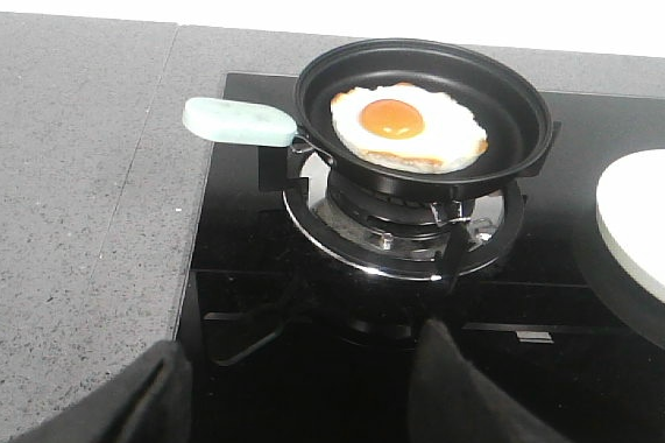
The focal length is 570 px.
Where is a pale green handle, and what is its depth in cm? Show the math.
Location: (225, 121)
Edges: (183, 115), (296, 130)
Size in pixels = √((296 - 183)² + (130 - 115)²) = 114 px
Physical size ≈ 6.2 cm
Distance from the camera = focal length · physical size / size in pixels = 570 · 6.2 / 114 = 31.0 cm
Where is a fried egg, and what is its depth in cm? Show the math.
Location: (403, 127)
Edges: (332, 114), (486, 140)
Size in pixels = √((486 - 332)² + (140 - 114)²) = 156 px
Physical size ≈ 10.2 cm
Distance from the camera = focal length · physical size / size in pixels = 570 · 10.2 / 156 = 37.3 cm
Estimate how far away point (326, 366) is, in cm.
32.9
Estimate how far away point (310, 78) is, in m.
0.388
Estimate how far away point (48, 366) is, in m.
0.321
